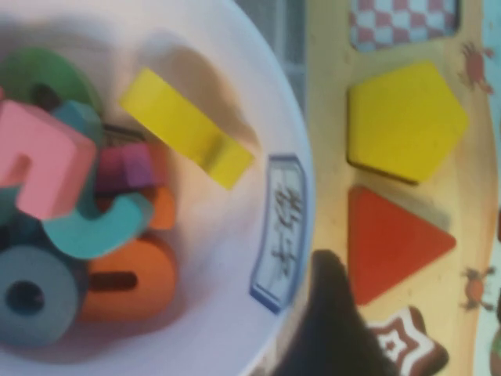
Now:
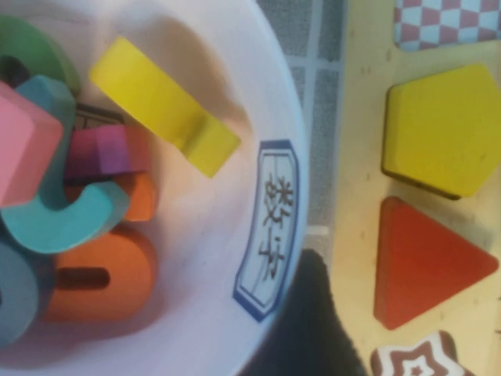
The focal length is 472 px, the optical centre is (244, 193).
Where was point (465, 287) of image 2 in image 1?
[428, 264]
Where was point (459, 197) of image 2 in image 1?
[419, 182]
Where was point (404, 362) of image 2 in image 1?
[378, 336]
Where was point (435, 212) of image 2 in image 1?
[398, 197]
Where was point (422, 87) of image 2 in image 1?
[378, 84]
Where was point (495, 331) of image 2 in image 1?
[459, 305]
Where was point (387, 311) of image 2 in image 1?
[359, 289]
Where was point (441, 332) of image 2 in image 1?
[410, 308]
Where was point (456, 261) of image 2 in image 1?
[419, 240]
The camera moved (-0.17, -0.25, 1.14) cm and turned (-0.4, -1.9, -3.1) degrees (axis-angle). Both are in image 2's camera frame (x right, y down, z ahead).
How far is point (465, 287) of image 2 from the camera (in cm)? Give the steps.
In image 1: (428, 264)
Lens distortion: small
Corrected for the turn = (428, 264) rotated by (0.4, 1.9, 3.1) degrees = (442, 272)
Shift in x = 442 - 465 = -23 px
Pixels from centre = 442 - 244 = 198 px
Depth = (focal length * move right - pixels from centre * move ahead) / shift = (472 * (-0.17) - 198 * 1.14) / (-23) = (-80.24 - 225.72) / (-23) = -305.96 / (-23) = 13.3 cm
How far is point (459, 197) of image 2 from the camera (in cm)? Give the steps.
In image 1: (419, 182)
Lens distortion: small
Corrected for the turn = (419, 182) rotated by (0.4, 1.9, 3.1) degrees = (437, 189)
Shift in x = 437 - 459 = -22 px
Pixels from centre = 437 - 244 = 193 px
Depth = (focal length * move right - pixels from centre * move ahead) / shift = (472 * (-0.17) - 193 * 1.14) / (-22) = (-80.24 - 220.02) / (-22) = -300.26 / (-22) = 13.6 cm
